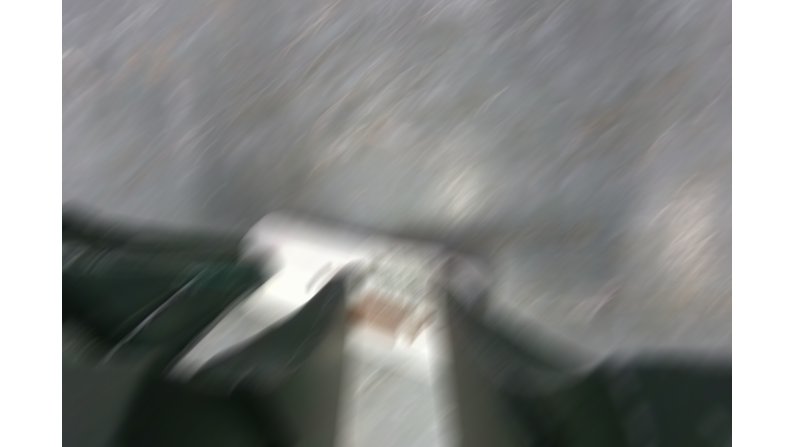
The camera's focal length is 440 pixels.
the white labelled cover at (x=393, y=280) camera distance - 182 mm
